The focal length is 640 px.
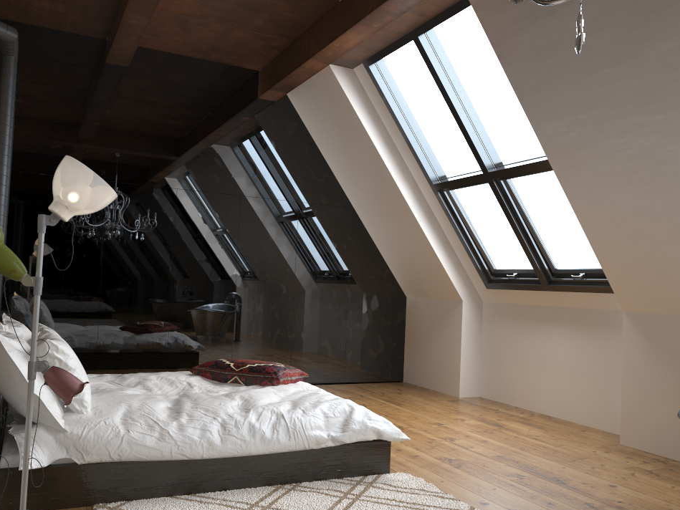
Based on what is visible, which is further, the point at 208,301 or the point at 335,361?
the point at 335,361

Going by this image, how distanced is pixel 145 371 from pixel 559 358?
393cm

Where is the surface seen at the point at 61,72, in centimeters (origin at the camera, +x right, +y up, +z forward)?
(-261, 170, 597)

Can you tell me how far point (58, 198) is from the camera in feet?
8.54

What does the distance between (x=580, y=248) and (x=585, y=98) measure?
5.34 feet

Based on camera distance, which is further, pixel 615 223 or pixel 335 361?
pixel 335 361

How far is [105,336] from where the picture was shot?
608 centimetres

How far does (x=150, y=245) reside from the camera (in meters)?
6.29

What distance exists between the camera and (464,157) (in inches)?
223

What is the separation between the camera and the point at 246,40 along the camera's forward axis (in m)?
5.99

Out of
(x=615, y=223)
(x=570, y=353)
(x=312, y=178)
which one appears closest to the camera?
(x=615, y=223)

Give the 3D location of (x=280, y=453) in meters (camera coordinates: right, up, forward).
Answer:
(-0.32, -1.08, 3.43)

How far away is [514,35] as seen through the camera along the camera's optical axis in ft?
13.5

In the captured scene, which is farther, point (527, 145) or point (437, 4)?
point (527, 145)

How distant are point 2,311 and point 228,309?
207cm

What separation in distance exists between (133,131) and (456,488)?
457 centimetres

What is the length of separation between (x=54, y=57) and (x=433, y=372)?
4.95m

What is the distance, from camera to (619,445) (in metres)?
4.73

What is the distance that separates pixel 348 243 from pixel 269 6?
113 inches

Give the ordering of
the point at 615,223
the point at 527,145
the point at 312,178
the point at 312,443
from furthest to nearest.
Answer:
the point at 312,178 → the point at 527,145 → the point at 615,223 → the point at 312,443

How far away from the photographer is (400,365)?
7517 mm

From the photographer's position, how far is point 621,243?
443 cm

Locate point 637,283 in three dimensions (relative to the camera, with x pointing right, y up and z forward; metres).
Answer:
(2.13, -0.20, 4.54)
